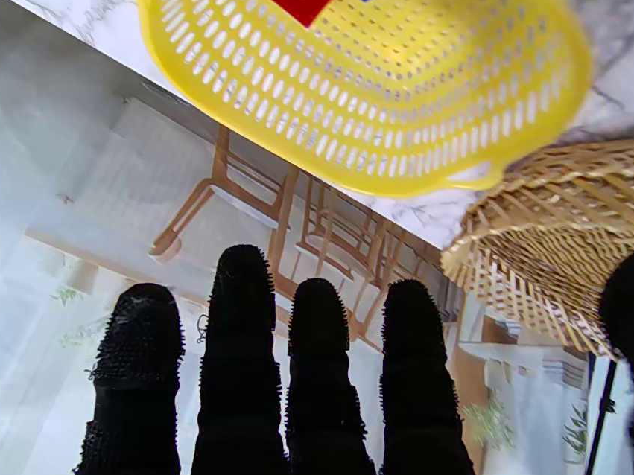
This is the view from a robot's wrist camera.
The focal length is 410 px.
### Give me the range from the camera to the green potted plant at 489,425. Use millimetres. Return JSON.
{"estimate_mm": 1033}

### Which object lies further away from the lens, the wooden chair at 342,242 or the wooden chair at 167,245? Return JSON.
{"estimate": "wooden chair at 342,242"}

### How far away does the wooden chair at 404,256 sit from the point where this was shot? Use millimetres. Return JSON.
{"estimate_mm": 880}

